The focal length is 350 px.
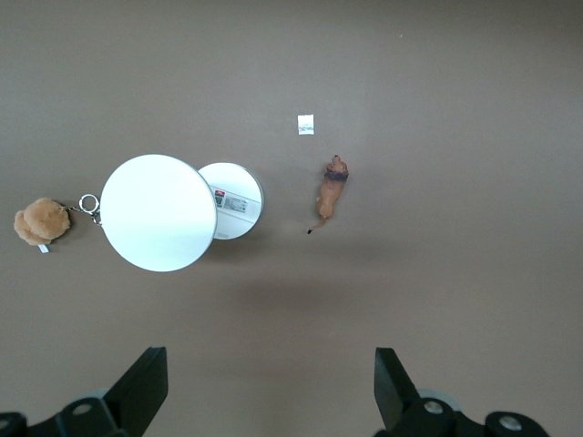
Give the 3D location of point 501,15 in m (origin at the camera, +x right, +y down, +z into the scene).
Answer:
(0.310, -0.311, 0.524)

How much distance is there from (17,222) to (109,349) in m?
0.25

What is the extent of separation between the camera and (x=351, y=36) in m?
0.53

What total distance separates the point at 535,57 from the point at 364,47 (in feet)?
0.85

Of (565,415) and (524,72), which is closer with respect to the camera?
(524,72)

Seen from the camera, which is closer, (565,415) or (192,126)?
(192,126)

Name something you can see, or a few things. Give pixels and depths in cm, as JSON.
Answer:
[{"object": "lion statue", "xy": [330, 190], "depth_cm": 51.3}, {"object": "plush toy", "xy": [41, 221], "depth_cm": 53.2}]

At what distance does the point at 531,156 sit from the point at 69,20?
742mm

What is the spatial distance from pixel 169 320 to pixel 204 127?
1.068ft

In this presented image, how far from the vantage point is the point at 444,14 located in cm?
52.4

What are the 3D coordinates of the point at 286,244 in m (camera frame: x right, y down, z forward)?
(-0.013, 0.036, 0.578)

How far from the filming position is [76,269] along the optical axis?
587 millimetres

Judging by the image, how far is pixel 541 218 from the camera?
56.9cm

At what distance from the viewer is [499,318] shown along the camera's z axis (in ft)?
1.95

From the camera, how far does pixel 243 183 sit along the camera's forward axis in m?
0.53

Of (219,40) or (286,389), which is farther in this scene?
(286,389)

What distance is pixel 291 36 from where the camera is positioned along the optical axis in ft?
1.74

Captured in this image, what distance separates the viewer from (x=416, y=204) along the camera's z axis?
567mm
